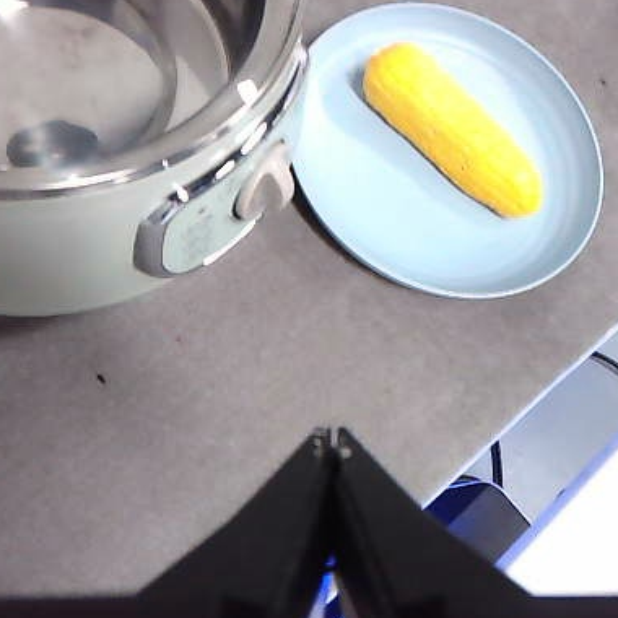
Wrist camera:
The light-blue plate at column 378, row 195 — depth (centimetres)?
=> 43.9 cm or so.
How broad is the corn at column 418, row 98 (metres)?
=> Approximately 0.044 m.
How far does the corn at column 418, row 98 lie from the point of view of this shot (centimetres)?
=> Approximately 43.7 cm.
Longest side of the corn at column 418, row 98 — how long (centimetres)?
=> Probably 13.5 cm.
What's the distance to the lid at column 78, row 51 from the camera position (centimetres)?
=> It's roughly 40.5 cm from the lens.
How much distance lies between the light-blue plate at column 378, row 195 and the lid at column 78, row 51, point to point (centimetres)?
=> Roughly 18.4 cm in a straight line.
